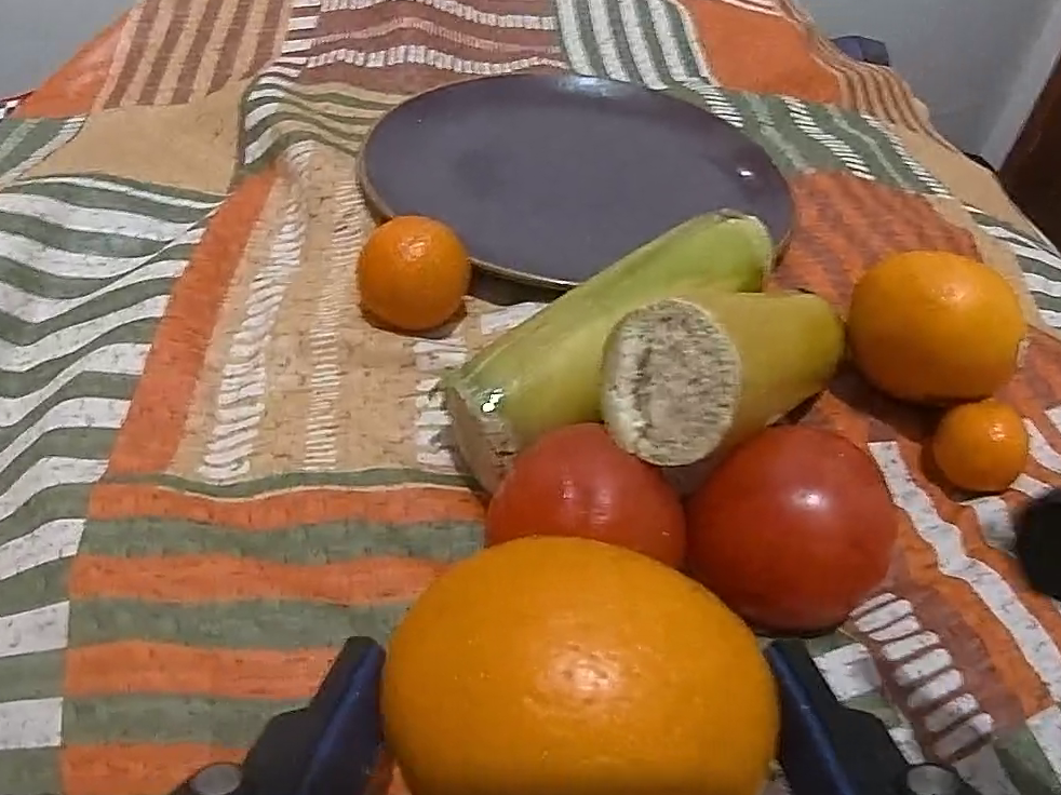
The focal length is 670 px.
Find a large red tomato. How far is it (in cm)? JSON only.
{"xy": [573, 480], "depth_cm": 13.6}
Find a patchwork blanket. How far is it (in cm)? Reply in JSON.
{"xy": [110, 460], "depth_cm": 15.6}
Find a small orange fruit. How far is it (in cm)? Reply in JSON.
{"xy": [411, 270], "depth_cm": 19.2}
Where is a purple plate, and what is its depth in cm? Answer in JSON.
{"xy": [554, 173], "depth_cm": 27.9}
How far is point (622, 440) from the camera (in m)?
0.14
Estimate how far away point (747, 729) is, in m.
0.09
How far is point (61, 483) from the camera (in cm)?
14.5
